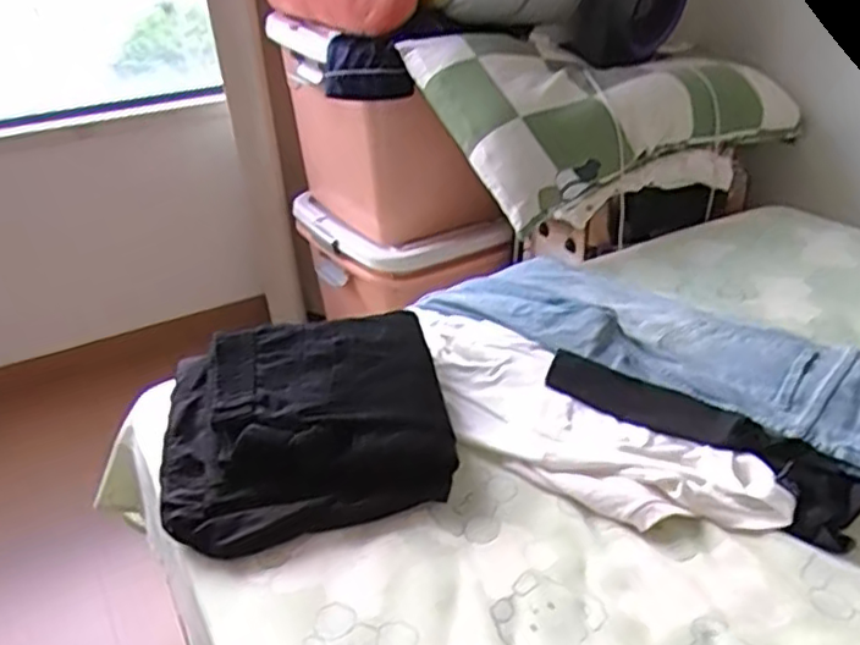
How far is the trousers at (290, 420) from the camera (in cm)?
83.4
